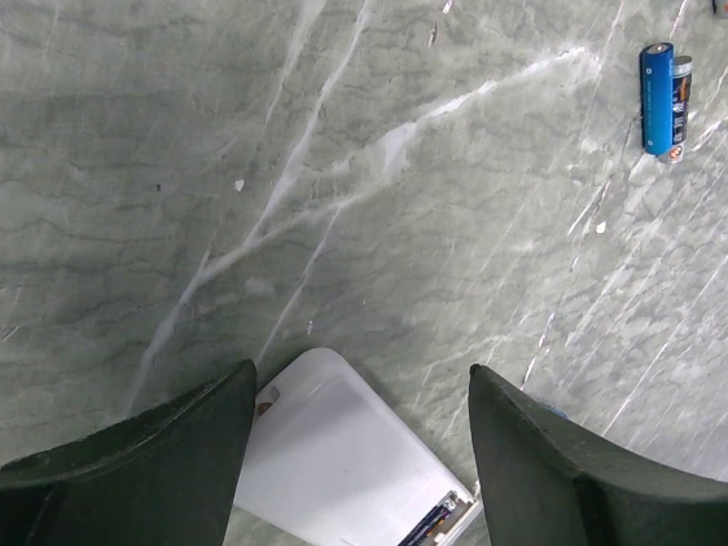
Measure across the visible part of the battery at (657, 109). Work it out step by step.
Actual size ≈ 4.3 cm
Edge pixels: (657, 44), (657, 154)
Apparent size = 154 - 44 = 110 px
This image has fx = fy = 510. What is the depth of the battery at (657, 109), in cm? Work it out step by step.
Depth = focal length * actual size / apparent size = 510 * 4.3 / 110 = 19.9 cm
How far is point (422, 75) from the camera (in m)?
0.142
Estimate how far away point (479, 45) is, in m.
0.149
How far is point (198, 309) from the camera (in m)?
0.135
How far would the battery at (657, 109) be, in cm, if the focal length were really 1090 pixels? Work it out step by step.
Depth = focal length * actual size / apparent size = 1090 * 4.3 / 110 = 42.6 cm
